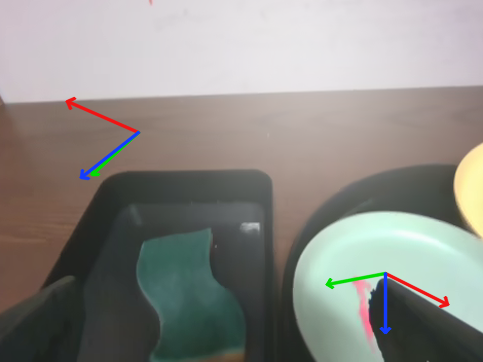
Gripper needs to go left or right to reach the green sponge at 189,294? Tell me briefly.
Easy: left.

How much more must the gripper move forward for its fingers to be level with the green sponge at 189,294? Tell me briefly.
Estimated 12.4 cm.

